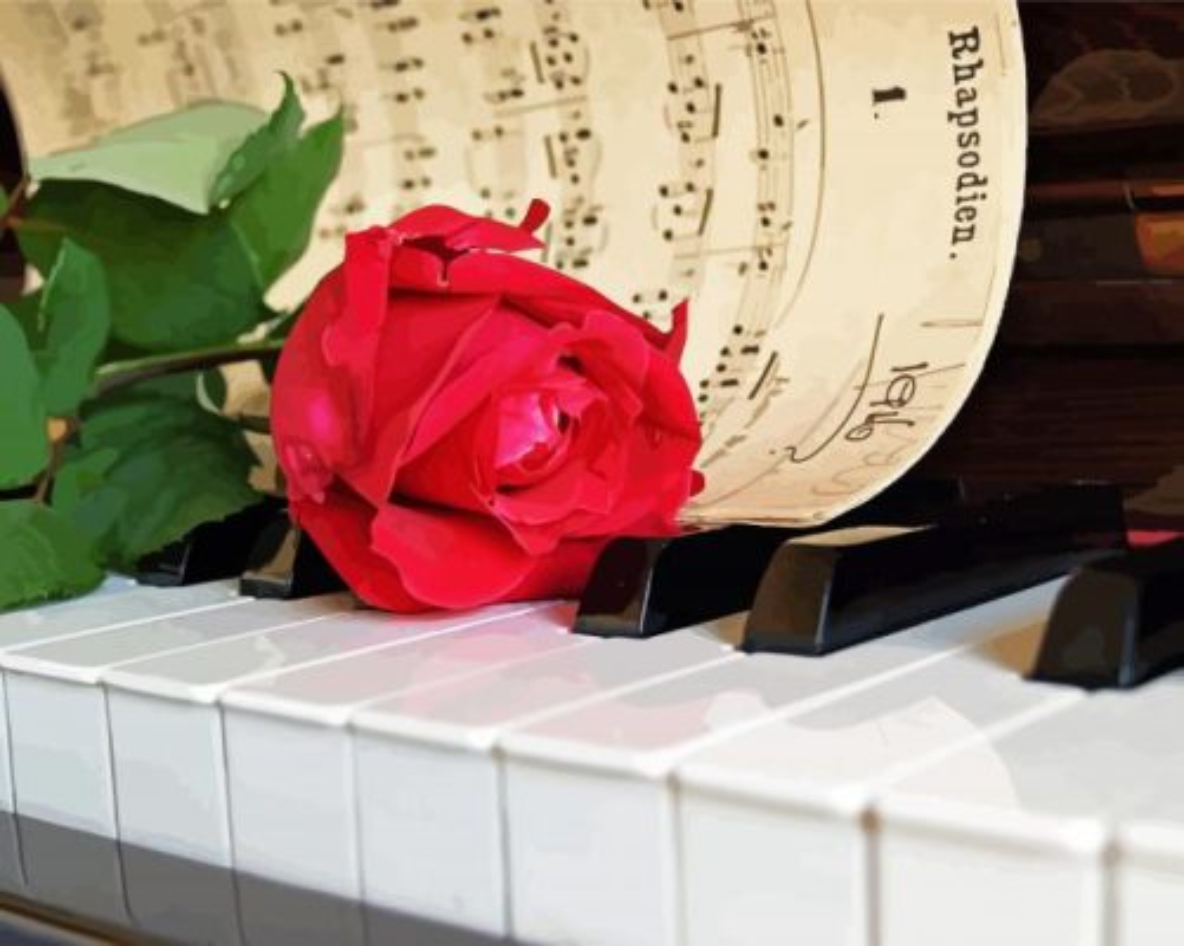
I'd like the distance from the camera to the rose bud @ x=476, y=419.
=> 0.388 m
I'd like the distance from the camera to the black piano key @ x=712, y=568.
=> 0.379 m
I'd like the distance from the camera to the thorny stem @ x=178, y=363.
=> 0.479 m
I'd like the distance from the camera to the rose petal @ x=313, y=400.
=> 0.398 m
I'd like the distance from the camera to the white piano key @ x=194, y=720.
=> 0.361 m
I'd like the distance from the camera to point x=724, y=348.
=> 0.481 m
